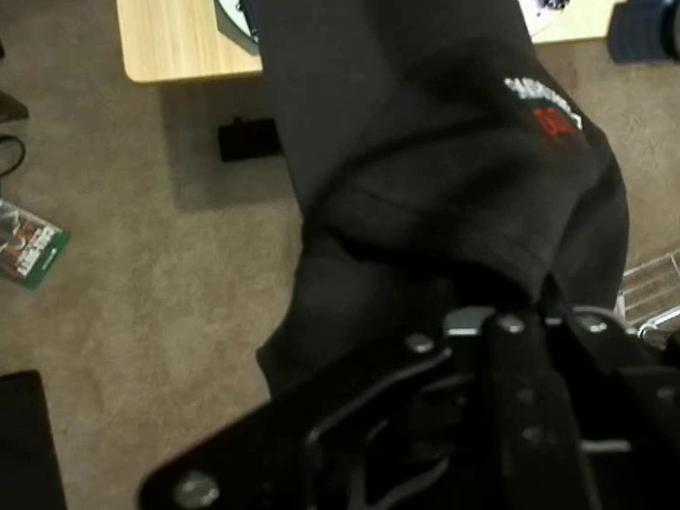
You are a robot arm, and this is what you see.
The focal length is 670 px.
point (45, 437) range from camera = 1.41 m
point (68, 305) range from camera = 1.48 m
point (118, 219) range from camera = 1.50 m
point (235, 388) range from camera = 1.48 m
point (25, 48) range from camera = 1.54 m
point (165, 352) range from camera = 1.48 m
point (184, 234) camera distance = 1.51 m
